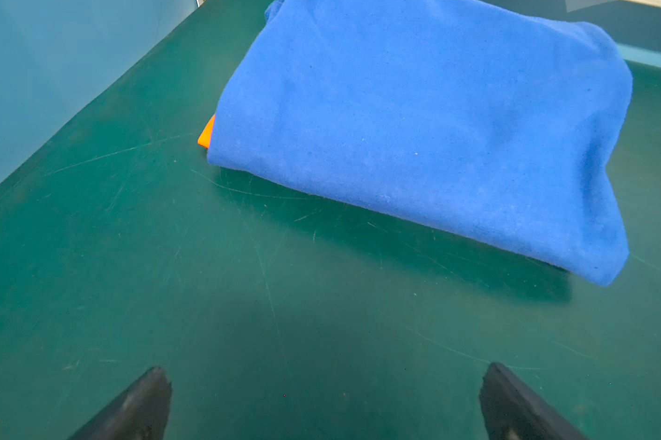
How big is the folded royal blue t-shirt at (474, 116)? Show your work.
Physical size ≈ 21.9 cm
Edge pixels: (251, 47), (609, 158)
Apparent size = sqrt((609 - 251)^2 + (158 - 47)^2) = 375 px
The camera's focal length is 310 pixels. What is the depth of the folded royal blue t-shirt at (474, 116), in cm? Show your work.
Distance = focal length * physical size / apparent size = 310 * 21.9 / 375 = 18.1 cm
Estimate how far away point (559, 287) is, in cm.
17.9
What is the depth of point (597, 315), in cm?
17.2
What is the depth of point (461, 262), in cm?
18.4
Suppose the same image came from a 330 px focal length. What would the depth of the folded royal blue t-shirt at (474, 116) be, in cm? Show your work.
Distance = focal length * physical size / apparent size = 330 * 21.9 / 375 = 19.3 cm
